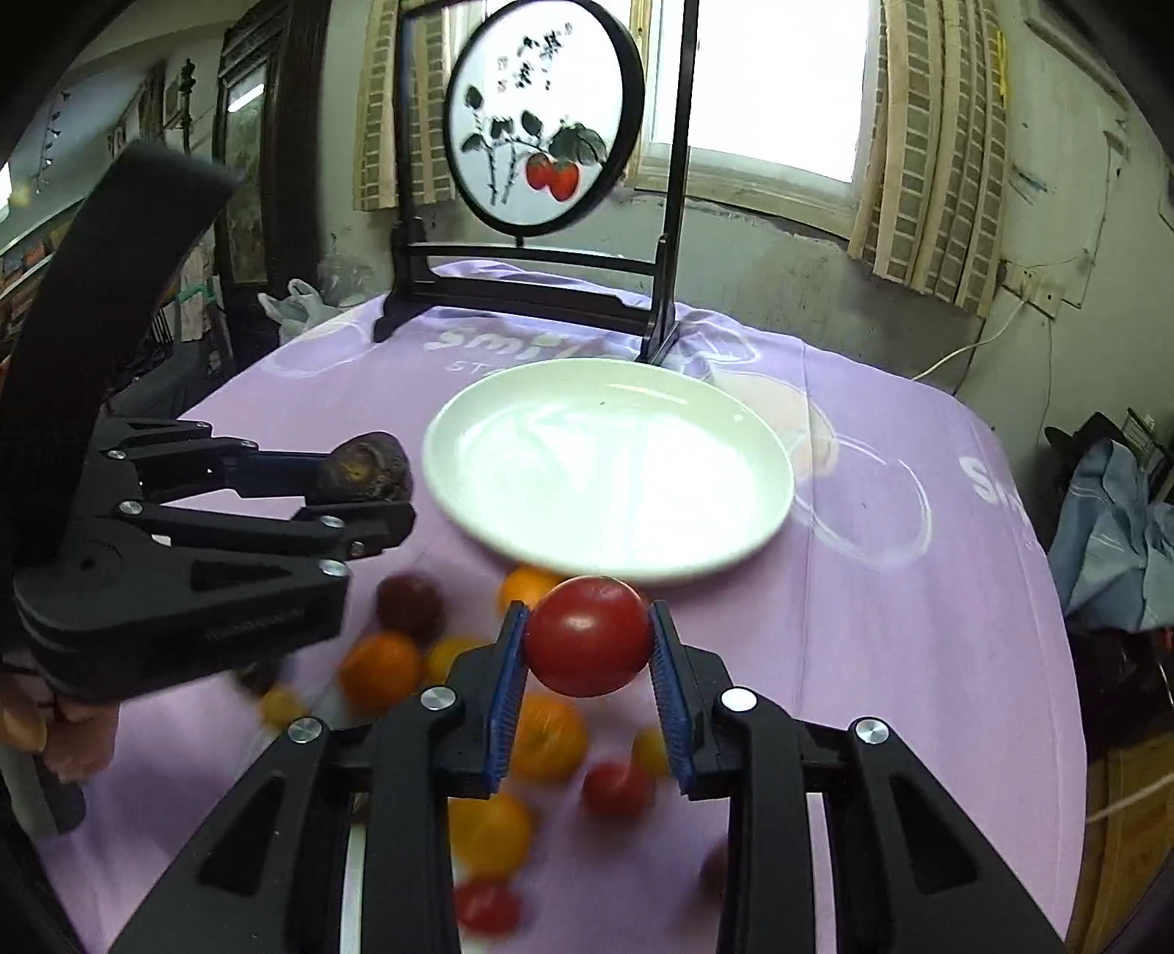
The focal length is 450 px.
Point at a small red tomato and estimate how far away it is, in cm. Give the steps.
Position in the image: (588, 634)
Edges: (523, 636), (652, 636)
Size in pixels = 652 - 523 = 129 px
Physical size ~ 3.1 cm
Depth = focal length * physical size / size in pixels = 450 * 3.1 / 129 = 10.8 cm
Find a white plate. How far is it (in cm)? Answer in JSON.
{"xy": [633, 472], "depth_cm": 33.1}
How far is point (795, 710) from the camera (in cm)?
20.3
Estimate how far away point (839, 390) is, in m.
0.427
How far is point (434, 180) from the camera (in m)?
0.917
